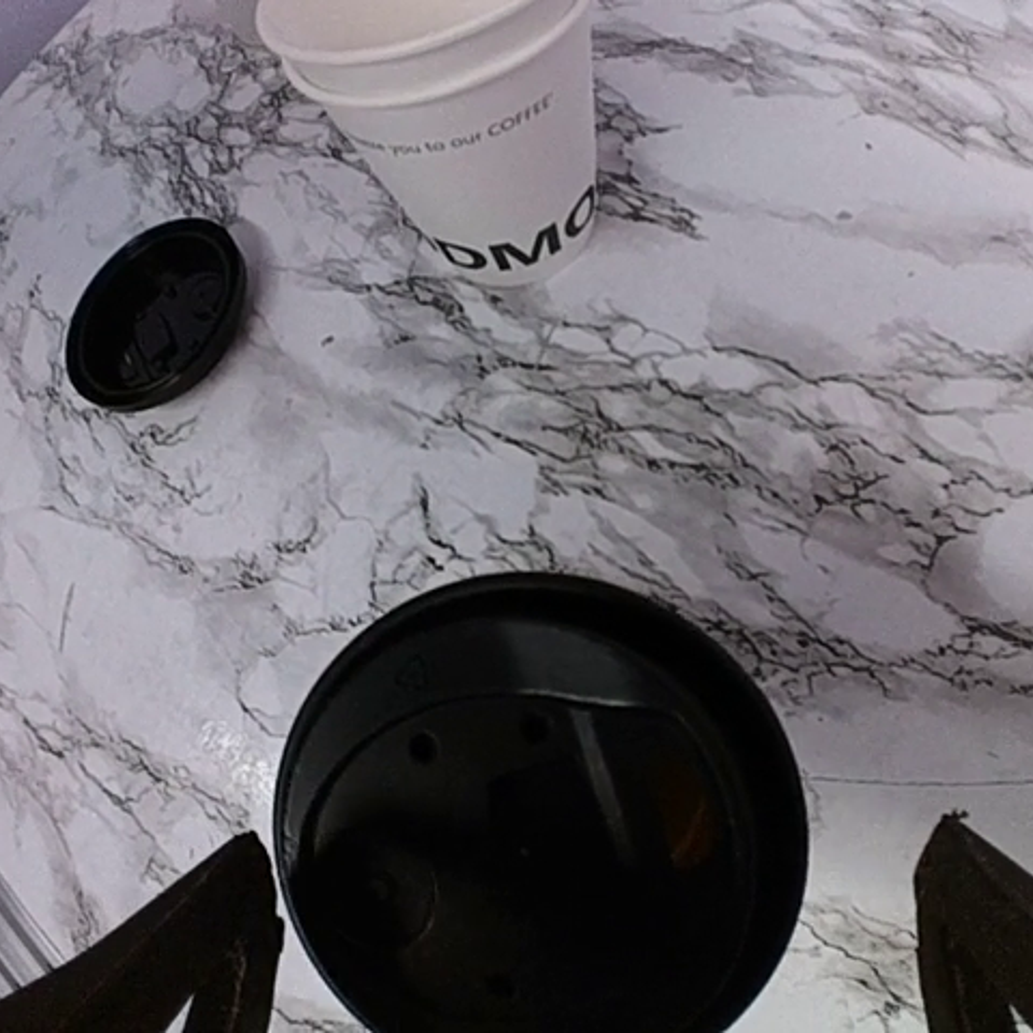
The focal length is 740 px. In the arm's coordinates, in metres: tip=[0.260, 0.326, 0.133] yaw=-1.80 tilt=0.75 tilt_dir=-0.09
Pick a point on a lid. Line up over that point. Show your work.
Lid: pixel (160, 313)
Where the gripper would land: (597, 886)
Gap right in the picture ≈ -0.203 m
Gap up in the picture ≈ 0.187 m
Picture right, in the arm's axes = (cos(yaw), sin(yaw)) = (cos(-1.80), sin(-1.80)) = (-0.227, -0.974)
Picture up, in the arm's axes = (-sin(yaw), cos(yaw)) = (0.974, -0.227)
Move = gap right × picture right + gap up × picture up = -0.203 × (-0.227, -0.974) + 0.187 × (0.974, -0.227) = (0.228, 0.155) m
Goal = tip + move = (0.260, 0.326) + (0.228, 0.155) = (0.488, 0.481) m
Distance to move = √(0.228² + 0.155²) = 0.276 m
Already lined up (within 0.02 m)? 0.276 ≥ 0.02, so no
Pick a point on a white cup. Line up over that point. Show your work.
White cup: pixel (485, 151)
Where the gripper would land: (597, 886)
Gap right in the picture ≈ -0.033 m
Gap up in the picture ≈ 0.167 m
Picture right, in the arm's axes = (cos(yaw), sin(yaw)) = (cos(-1.80), sin(-1.80)) = (-0.227, -0.974)
Picture up, in the arm's axes = (-sin(yaw), cos(yaw)) = (0.974, -0.227)
Move = gap right × picture right + gap up × picture up = -0.033 × (-0.227, -0.974) + 0.167 × (0.974, -0.227) = (0.170, -0.006) m
Goal = tip + move = (0.260, 0.326) + (0.170, -0.006) = (0.430, 0.320) m
Distance to move = √(0.170² + (-0.006)²) = 0.170 m
Already lined up (within 0.02 m)? 0.170 ≥ 0.02, so no
